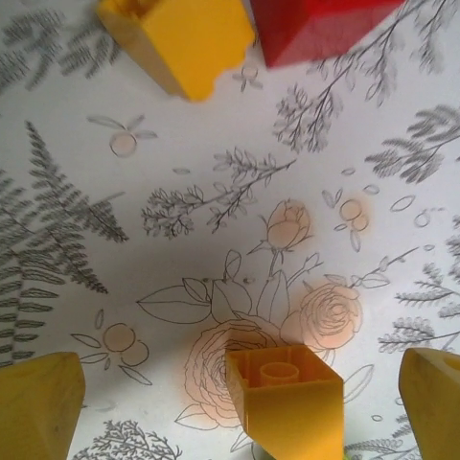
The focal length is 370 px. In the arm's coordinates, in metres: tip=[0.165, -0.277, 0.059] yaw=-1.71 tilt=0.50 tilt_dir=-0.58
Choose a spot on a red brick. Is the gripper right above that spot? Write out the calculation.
Red brick: at (317, 24)
Going straight down, the gripper lands at: (213, 324)
Gap right in the image ≈ 0.025 m
Gap up in the image ≈ 0.092 m
Image right, in the arm's axes = (cos(yaw), sin(yaw)) = (cos(-1.71), sin(-1.71)) = (-0.139, -0.990)
Image up, in the arm's axes = (-sin(yaw), cos(yaw)) = (0.990, -0.139)
Move = gap right × image right + gap up × image up = 0.025 × (-0.139, -0.990) + 0.092 × (0.990, -0.139) = (0.088, -0.038) m
Target = tip + move = (0.165, -0.277) + (0.088, -0.038) = (0.253, -0.315) m
Distance to move = √(0.088² + (-0.038)²) = 0.096 m
Lined up (within 0.02 m)? 0.096 ≥ 0.02, so no
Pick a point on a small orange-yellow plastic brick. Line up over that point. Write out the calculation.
Small orange-yellow plastic brick: at (284, 398)
Going straight down, the gripper lands at: (213, 324)
Gap right in the image ≈ 0.015 m
Gap up in the image ≈ -0.015 m
Image right, in the arm's axes = (cos(yaw), sin(yaw)) = (cos(-1.71), sin(-1.71)) = (-0.139, -0.990)
Image up, in the arm's axes = (-sin(yaw), cos(yaw)) = (0.990, -0.139)
Move = gap right × image right + gap up × image up = 0.015 × (-0.139, -0.990) + (-0.015) × (0.990, -0.139) = (-0.017, -0.013) m
Target = tip + move = (0.165, -0.277) + (-0.017, -0.013) = (0.148, -0.290) m
Distance to move = √((-0.017)² + (-0.013)²) = 0.021 m
Lined up to begin with (within 0.02 m)? 0.021 ≥ 0.02, so no
